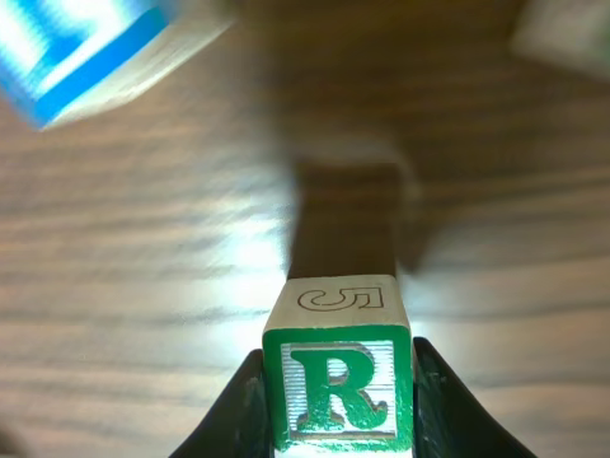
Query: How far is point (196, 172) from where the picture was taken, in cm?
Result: 10.1
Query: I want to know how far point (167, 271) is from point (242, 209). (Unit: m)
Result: 0.030
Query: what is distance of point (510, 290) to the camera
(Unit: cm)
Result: 10.5
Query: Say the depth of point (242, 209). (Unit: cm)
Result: 10.4
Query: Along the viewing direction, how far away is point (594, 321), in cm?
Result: 10.7
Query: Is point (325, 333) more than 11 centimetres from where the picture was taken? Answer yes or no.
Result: no
